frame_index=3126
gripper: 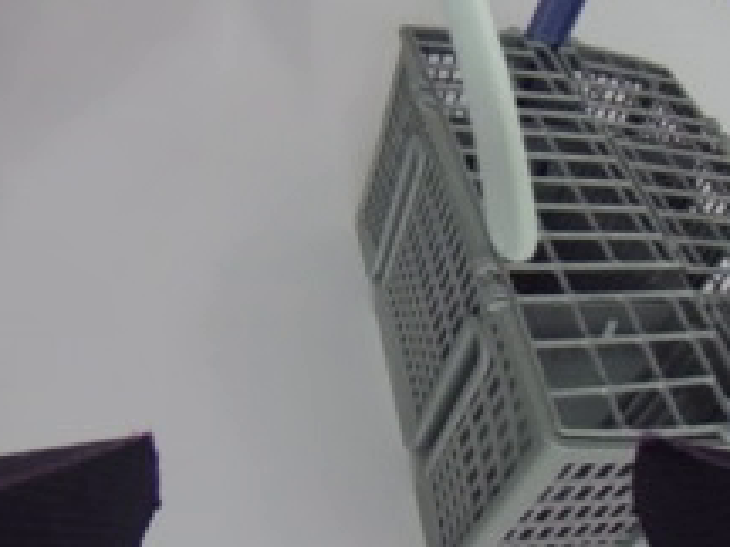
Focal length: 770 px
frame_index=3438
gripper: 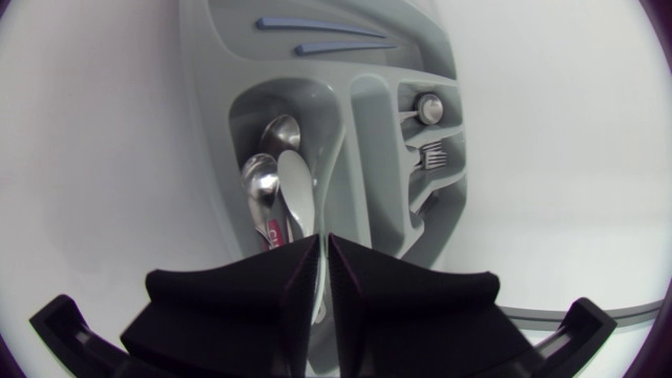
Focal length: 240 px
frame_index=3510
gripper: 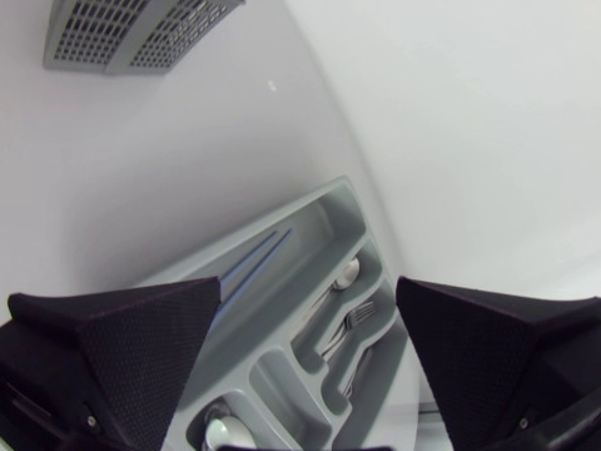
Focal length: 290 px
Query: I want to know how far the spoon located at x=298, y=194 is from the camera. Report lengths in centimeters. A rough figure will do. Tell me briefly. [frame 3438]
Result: I'd estimate 13 centimetres.
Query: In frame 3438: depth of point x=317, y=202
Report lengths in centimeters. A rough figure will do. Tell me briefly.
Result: I'd estimate 14 centimetres.
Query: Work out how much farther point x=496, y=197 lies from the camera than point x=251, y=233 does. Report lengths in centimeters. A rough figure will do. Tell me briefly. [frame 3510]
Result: Point x=496, y=197 is 31 centimetres farther back.
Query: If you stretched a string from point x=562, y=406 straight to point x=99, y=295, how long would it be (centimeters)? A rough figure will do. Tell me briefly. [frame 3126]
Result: I get 23 centimetres.
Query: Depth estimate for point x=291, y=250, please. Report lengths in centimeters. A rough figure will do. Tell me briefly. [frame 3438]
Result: I'd estimate 8 centimetres.
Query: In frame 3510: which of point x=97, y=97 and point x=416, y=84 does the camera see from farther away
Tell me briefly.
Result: That's point x=416, y=84.
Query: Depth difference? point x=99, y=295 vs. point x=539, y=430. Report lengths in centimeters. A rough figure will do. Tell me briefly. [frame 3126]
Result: It's 14 centimetres deeper.
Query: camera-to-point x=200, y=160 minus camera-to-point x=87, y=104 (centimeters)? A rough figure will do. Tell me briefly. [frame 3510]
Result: Around 9 centimetres deeper.
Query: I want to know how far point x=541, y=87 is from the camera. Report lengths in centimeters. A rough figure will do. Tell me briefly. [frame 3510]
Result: About 40 centimetres.
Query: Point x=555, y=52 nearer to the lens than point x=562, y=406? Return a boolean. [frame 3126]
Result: false
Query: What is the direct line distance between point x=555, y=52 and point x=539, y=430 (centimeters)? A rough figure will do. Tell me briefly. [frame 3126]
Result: Best guess: 21 centimetres.
